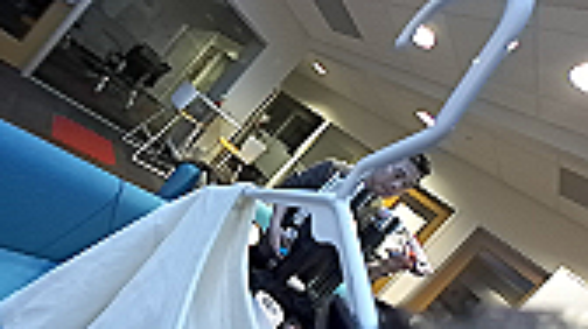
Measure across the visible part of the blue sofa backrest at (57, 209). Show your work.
Actual size ~ 29.7 cm
Opposite edges: (37, 252), (82, 161)
Apparent size = sqrt((82 - 37)**2 + (252 - 161)**2) = 102 px
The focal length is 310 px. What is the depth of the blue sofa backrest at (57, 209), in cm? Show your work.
Distance from the camera = focal length * actual size / apparent size = 310 * 29.7 / 102 = 90.3 cm
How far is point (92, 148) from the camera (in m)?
3.01
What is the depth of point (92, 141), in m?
3.11
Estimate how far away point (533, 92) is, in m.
2.31
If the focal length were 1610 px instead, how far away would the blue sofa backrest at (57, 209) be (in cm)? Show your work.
Distance from the camera = focal length * actual size / apparent size = 1610 * 29.7 / 102 = 468.8 cm
